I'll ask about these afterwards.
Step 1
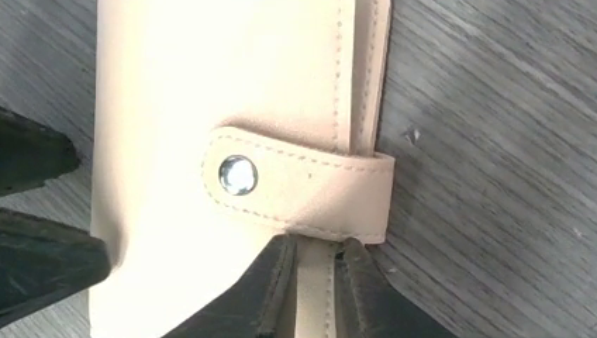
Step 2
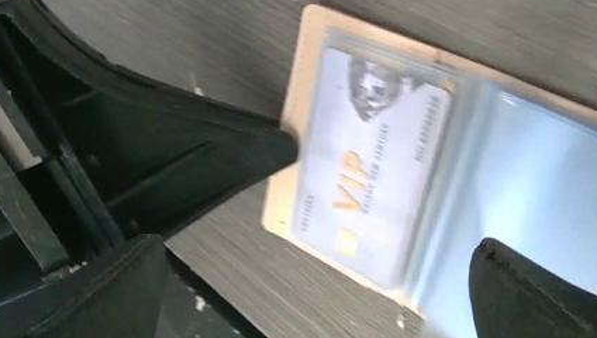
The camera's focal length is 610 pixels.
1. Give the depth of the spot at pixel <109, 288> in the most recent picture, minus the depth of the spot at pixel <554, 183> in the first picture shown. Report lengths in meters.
-0.026m
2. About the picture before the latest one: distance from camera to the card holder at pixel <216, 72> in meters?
0.158m
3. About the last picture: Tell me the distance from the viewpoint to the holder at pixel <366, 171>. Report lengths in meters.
0.237m
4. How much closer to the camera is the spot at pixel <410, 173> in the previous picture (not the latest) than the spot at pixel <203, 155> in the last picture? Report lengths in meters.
0.087m
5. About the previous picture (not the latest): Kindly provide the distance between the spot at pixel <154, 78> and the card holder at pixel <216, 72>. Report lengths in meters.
0.018m
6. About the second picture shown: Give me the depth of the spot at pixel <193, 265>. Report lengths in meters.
0.343m
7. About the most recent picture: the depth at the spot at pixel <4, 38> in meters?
0.192m
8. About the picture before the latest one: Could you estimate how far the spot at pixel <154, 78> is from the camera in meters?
0.165m
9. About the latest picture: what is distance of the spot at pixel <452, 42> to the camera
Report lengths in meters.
0.208m
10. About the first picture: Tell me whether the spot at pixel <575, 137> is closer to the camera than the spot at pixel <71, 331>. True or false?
True
